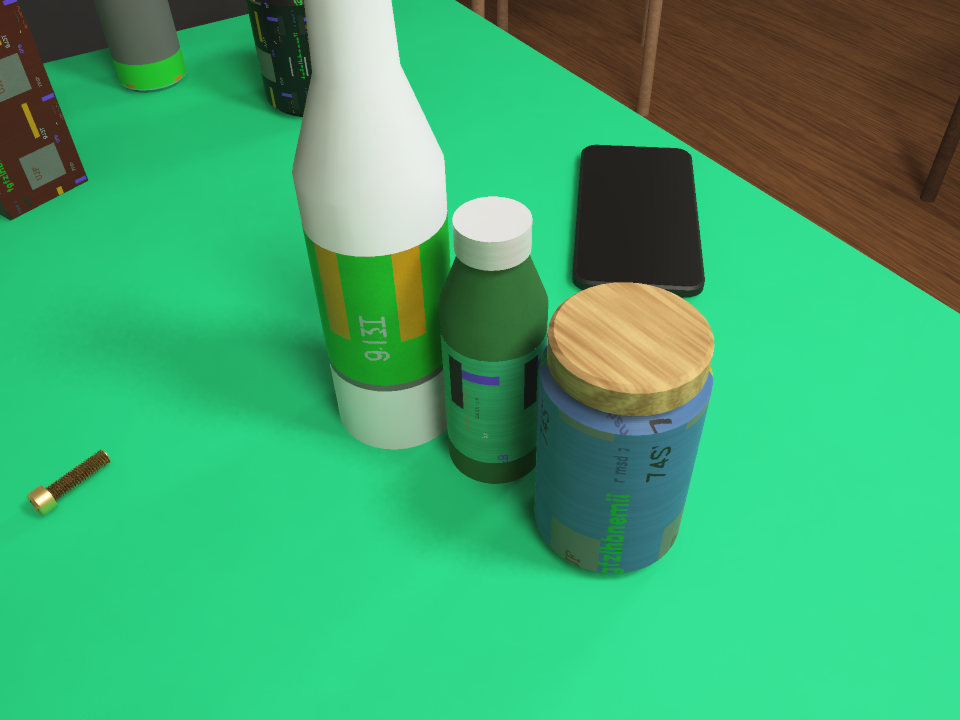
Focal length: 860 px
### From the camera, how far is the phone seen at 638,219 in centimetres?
53.2 centimetres, roughly.

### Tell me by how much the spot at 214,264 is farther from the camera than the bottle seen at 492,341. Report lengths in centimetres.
The spot at 214,264 is 18.8 centimetres farther back.

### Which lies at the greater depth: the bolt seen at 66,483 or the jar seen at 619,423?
The bolt, I'd say.

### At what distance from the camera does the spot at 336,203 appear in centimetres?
31.7 centimetres.

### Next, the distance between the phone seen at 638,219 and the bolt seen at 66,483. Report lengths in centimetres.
Looks like 35.1 centimetres.

